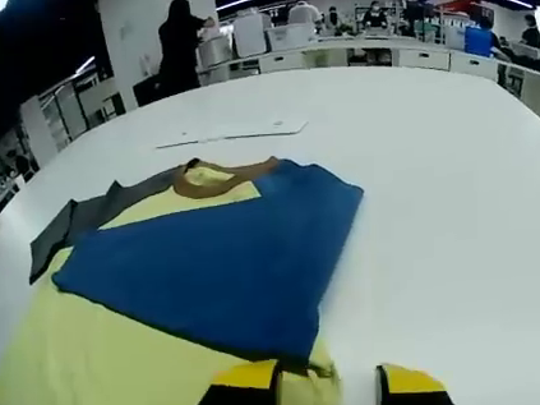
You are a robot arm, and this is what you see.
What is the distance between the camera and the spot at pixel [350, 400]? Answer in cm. Approximately 10.0 cm
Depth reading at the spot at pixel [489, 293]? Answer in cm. Approximately 11.8 cm
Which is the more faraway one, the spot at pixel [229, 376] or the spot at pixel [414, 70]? The spot at pixel [414, 70]
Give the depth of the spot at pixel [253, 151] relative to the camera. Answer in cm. Approximately 35.6 cm
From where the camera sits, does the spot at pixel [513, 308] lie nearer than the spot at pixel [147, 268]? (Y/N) Y
